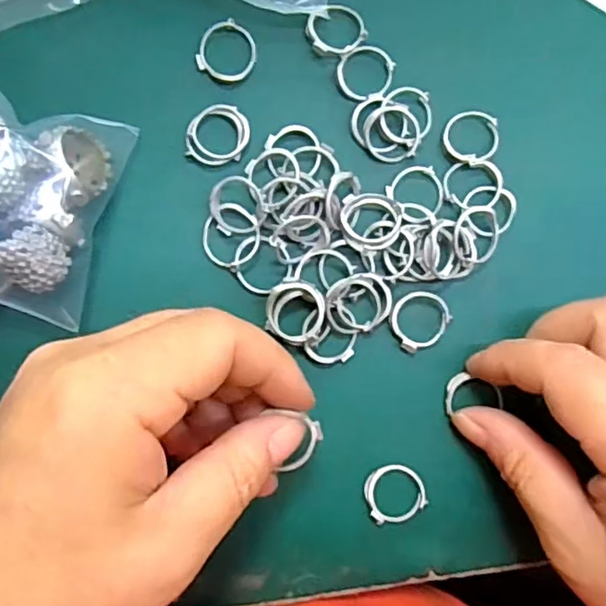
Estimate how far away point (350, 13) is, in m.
0.23
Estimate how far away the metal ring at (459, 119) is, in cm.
23.6
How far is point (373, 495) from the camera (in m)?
0.23
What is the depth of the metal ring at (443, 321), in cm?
23.2
